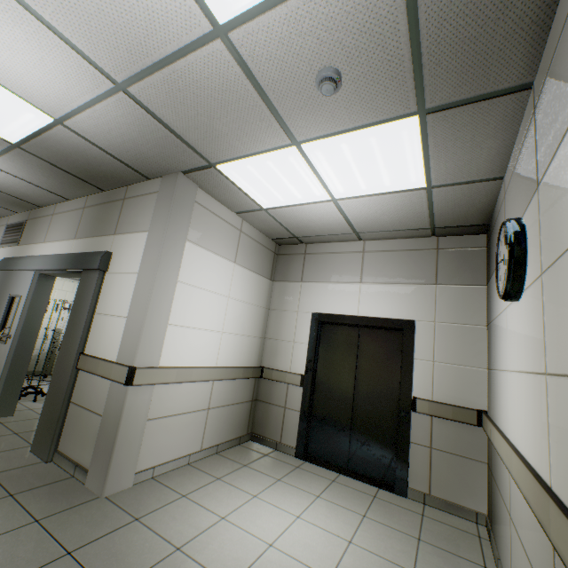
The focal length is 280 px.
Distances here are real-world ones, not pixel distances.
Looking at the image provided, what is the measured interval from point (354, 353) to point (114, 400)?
304 centimetres

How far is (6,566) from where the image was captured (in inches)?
69.2

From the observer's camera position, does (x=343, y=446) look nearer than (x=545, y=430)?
No

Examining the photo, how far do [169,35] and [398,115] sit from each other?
5.18 feet

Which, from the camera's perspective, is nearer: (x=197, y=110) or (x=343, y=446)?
(x=197, y=110)

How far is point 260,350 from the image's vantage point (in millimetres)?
4742

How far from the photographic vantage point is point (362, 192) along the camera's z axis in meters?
3.09

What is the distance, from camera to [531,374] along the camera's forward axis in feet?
5.26

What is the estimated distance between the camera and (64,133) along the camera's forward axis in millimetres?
2814

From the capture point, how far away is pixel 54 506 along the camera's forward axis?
2.36m

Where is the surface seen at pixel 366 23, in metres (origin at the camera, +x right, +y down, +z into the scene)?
(0.44, -1.39, 1.51)

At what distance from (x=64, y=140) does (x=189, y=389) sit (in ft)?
9.90

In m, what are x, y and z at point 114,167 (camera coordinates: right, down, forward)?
(-1.98, -1.36, 3.31)

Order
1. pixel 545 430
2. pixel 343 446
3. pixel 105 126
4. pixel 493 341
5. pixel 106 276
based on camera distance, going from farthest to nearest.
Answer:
1. pixel 343 446
2. pixel 106 276
3. pixel 493 341
4. pixel 105 126
5. pixel 545 430

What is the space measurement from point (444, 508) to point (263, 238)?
4218mm

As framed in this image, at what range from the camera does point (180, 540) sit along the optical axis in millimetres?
2176

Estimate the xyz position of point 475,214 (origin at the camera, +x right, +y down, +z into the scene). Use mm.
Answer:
(2165, -789, 3215)

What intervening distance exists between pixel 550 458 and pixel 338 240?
11.9ft

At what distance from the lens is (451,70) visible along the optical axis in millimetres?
1689

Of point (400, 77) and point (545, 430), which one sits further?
point (400, 77)

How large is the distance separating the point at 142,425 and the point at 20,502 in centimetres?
98

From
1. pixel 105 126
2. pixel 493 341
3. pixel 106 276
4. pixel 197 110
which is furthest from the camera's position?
pixel 106 276

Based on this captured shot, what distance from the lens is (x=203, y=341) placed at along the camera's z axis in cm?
363
